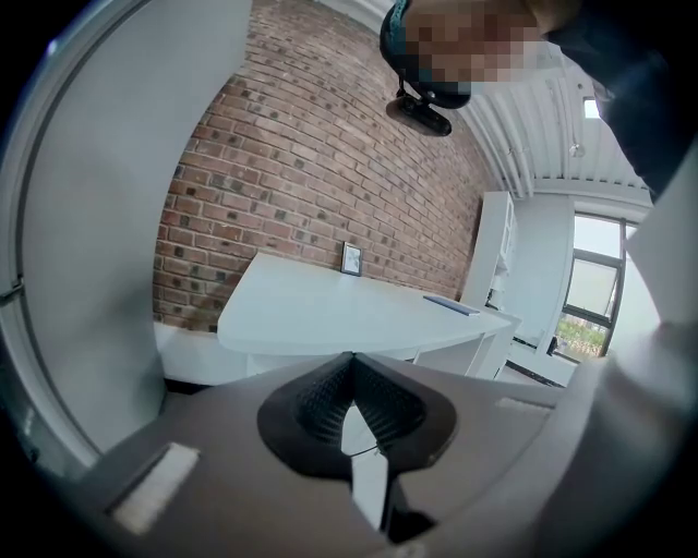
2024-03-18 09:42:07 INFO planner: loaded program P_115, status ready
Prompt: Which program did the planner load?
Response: P_115

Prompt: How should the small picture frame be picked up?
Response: Gently, by the edges of its frame

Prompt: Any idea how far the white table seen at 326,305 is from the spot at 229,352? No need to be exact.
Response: 67 centimetres

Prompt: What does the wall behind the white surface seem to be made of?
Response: Brick

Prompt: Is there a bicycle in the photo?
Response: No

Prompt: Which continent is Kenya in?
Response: Africa

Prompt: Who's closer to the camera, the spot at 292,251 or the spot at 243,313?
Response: The spot at 243,313

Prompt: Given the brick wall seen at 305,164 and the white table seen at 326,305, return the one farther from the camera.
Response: The brick wall

